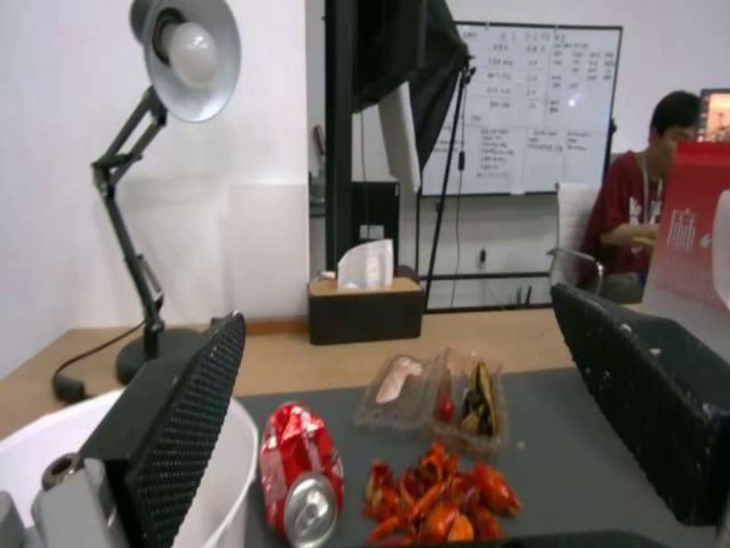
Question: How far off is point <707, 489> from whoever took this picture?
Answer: 0.07 meters

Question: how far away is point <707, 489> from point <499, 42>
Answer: 2.82 meters

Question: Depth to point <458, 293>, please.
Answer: 3.00 meters

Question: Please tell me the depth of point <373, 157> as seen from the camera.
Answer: 2.70 meters

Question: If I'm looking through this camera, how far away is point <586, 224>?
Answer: 2.01 meters

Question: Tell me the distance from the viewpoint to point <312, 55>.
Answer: 2.46 meters

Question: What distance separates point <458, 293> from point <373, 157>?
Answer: 1.07 meters

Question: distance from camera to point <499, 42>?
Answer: 2.48 meters

